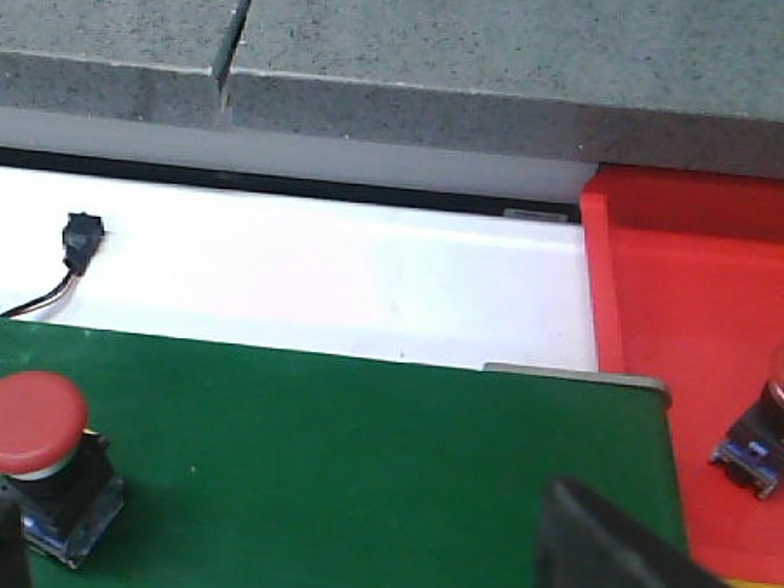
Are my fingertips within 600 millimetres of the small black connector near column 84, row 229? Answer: Yes.
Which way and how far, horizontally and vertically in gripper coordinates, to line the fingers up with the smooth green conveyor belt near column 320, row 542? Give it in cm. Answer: right: 1.3 / down: 12.0
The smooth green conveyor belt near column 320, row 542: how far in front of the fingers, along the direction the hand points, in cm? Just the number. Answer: 17.6
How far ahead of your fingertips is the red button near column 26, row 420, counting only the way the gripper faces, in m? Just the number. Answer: 0.137
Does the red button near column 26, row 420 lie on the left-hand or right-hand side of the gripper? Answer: left
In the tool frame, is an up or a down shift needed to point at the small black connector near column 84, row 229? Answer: down
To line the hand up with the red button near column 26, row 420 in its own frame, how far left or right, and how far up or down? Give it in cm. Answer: left: 8.0 / down: 5.0
